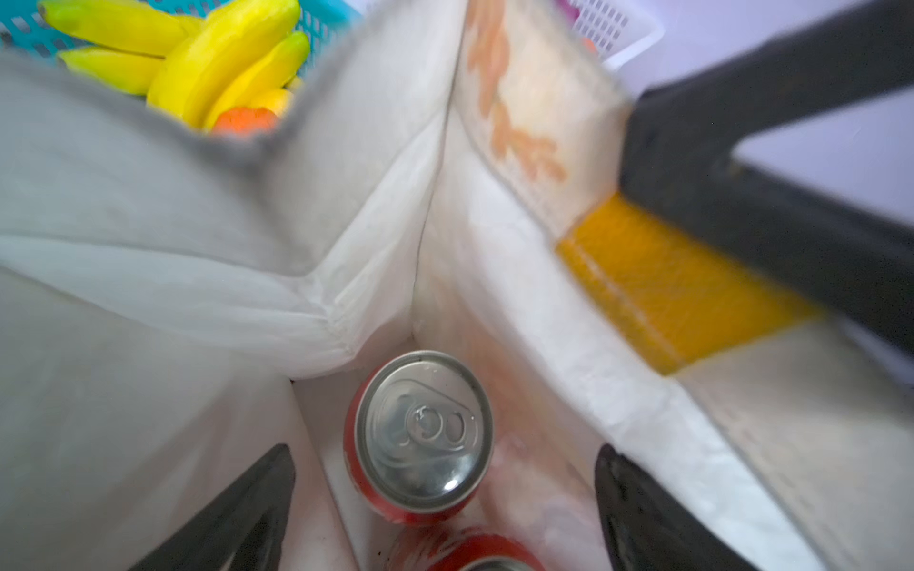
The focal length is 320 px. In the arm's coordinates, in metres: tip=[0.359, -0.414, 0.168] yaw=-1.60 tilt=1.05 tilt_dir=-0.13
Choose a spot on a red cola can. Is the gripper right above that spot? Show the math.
Red cola can: at (420, 431)
Spot straight below the gripper: (432, 475)
Error right in the image ≈ -0.005 m
Error up in the image ≈ 0.014 m
Image right, in the arm's axes = (cos(yaw), sin(yaw)) = (cos(-1.60), sin(-1.60)) = (-0.029, -1.000)
Image up, in the arm's axes = (-sin(yaw), cos(yaw)) = (1.000, -0.029)
Move = error right × image right + error up × image up = -0.005 × (-0.029, -1.000) + 0.014 × (1.000, -0.029) = (0.014, 0.005) m
Target = tip + move = (0.359, -0.414) + (0.014, 0.005) = (0.373, -0.409) m
Length of the move = √(0.014² + 0.005²) = 0.015 m
Lined up (within 0.02 m)? 0.015 < 0.02, so yes
